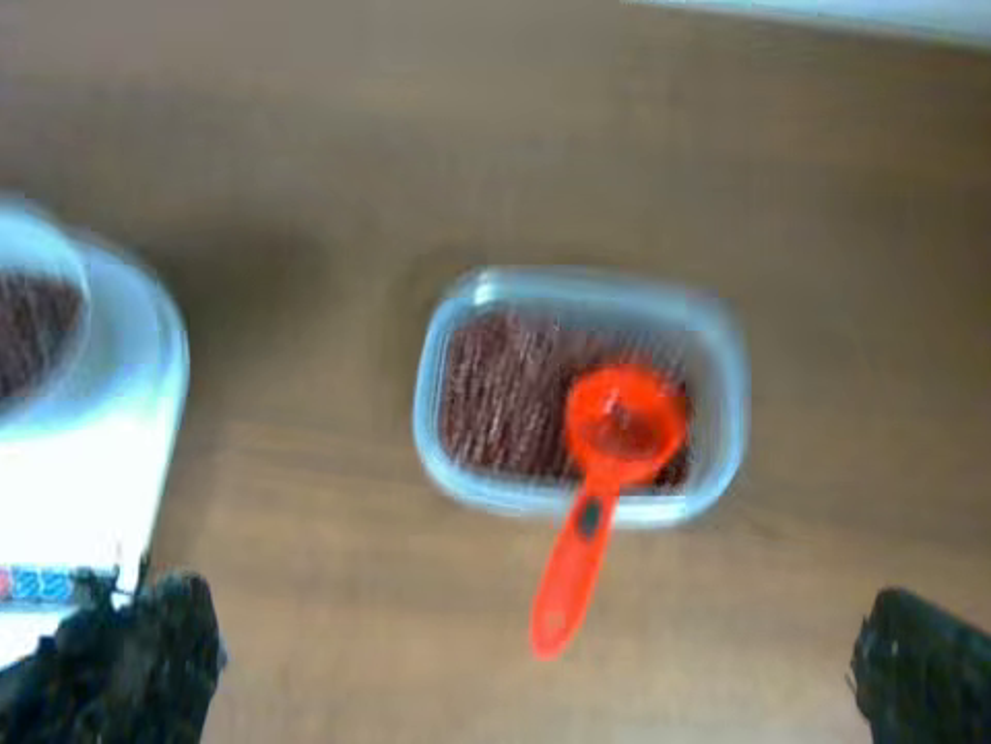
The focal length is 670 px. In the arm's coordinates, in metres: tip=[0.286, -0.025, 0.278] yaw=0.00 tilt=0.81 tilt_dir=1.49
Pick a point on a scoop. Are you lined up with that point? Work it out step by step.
Scoop: at (605, 466)
Spot straight below the gripper: (501, 631)
Offset right in the image ~ 0.049 m
Offset up in the image ~ 0.078 m
Image right, in the arm's axes = (cos(yaw), sin(yaw)) = (cos(0.00), sin(0.00)) = (1.000, 0.000)
Image up, in the arm's axes = (-sin(yaw), cos(yaw)) = (0.000, 1.000)
Move = offset right * image right + offset up * image up = 0.049 * (1.000, 0.000) + 0.078 * (0.000, 1.000) = (0.049, 0.078) m
Target = tip + move = (0.286, -0.025) + (0.049, 0.078) = (0.335, 0.053) m
Length of the move = sqrt(0.049**2 + 0.078**2) = 0.092 m
Lined up (within 0.02 m)? 0.092 >= 0.02, so no
